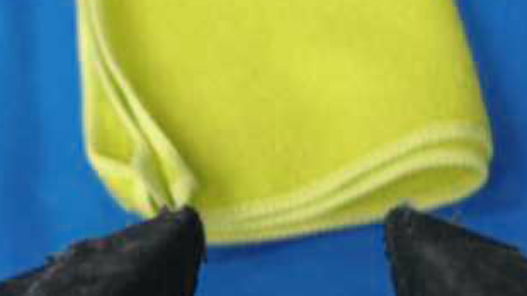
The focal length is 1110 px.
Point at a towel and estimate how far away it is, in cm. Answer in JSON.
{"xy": [274, 51], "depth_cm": 39.8}
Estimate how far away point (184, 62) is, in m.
0.397
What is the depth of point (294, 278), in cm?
35.7
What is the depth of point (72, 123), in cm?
40.1
